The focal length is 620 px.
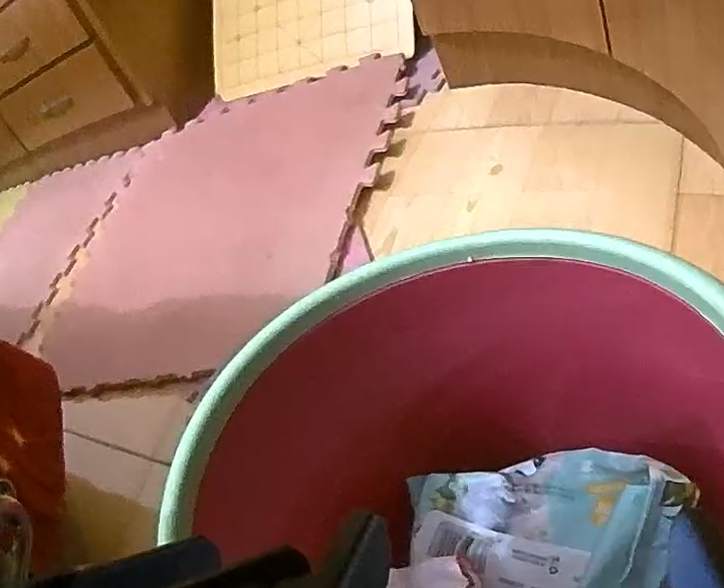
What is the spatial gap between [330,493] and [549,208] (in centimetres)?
41.8

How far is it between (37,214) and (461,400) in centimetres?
135.4

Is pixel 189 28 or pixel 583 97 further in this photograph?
pixel 189 28

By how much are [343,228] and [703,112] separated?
0.407m

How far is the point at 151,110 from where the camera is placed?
3.799 feet

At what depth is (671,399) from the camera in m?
0.248

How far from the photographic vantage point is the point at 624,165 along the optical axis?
2.042 feet

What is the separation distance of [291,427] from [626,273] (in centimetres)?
17.5

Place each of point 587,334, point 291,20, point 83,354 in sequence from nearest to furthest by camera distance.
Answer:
point 587,334, point 83,354, point 291,20

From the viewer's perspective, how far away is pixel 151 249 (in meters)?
0.921

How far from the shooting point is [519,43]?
0.716m

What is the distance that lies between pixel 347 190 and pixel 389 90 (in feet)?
0.698

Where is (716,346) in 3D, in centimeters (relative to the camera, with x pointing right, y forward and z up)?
(12.8, 19.9, -1.8)

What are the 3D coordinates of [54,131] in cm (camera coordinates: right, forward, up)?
(-74.4, 130.3, 38.7)

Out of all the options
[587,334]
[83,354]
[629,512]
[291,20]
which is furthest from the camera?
[291,20]

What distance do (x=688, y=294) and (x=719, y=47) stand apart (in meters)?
0.241

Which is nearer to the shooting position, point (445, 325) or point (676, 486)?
point (676, 486)

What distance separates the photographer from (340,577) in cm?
9.5

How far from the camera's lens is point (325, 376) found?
30.9 cm

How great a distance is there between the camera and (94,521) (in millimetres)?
641

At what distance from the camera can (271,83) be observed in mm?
1091

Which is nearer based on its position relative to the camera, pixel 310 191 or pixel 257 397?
pixel 257 397

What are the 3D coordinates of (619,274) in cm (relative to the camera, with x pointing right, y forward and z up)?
(10.4, 23.7, 0.9)
